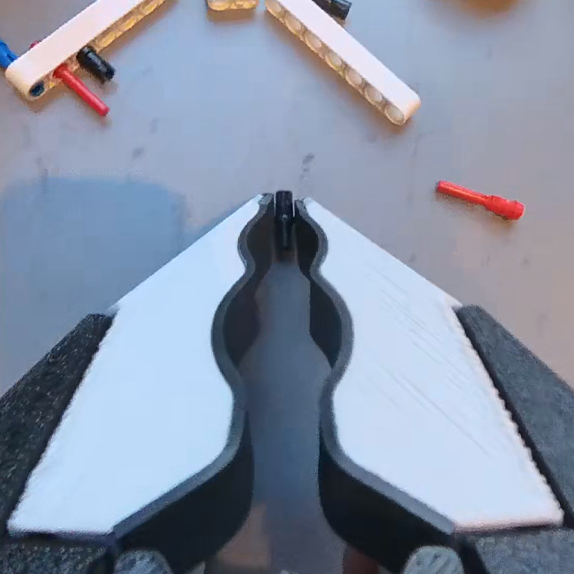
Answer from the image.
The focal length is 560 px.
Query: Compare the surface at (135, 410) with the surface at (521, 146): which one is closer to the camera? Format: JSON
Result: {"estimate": "surface at (135, 410)"}
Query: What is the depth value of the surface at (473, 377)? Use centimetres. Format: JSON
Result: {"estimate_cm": 8.4}
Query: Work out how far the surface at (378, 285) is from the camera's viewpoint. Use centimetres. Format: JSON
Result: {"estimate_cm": 10.3}
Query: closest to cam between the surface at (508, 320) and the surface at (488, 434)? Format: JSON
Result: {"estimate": "surface at (488, 434)"}
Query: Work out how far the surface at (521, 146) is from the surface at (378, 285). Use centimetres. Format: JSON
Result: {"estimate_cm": 10.0}
